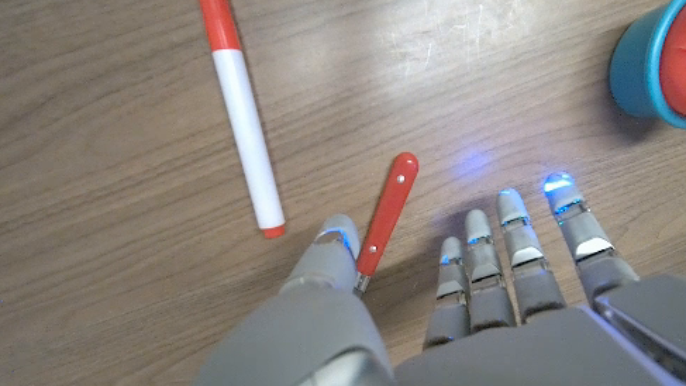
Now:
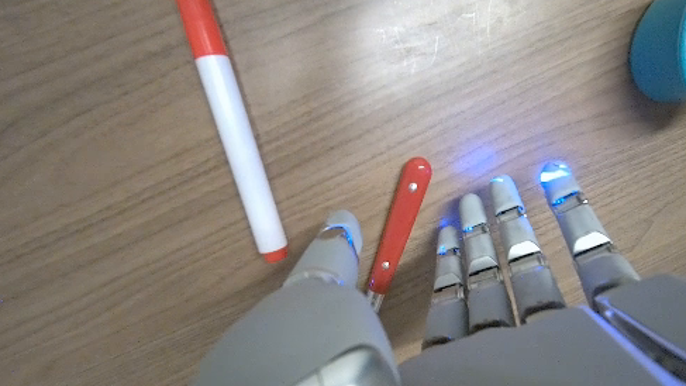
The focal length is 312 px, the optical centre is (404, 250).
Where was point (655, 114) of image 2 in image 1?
[632, 128]
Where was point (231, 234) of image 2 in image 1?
[236, 210]
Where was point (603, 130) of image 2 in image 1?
[582, 139]
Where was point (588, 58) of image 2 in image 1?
[569, 72]
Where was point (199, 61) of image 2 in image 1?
[215, 54]
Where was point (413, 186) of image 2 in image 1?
[401, 178]
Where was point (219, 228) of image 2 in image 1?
[225, 204]
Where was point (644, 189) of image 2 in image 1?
[620, 197]
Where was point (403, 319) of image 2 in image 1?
[391, 300]
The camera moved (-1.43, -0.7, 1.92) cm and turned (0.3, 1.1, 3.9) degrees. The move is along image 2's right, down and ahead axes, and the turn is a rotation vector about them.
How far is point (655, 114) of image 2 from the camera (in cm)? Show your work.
In image 1: (632, 128)
Lens distortion: small, but non-square pixels can throw off triangulation
Depth ≈ 21.1 cm
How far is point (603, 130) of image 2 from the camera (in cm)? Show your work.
In image 1: (582, 139)
Lens distortion: small, but non-square pixels can throw off triangulation
Depth ≈ 20.9 cm
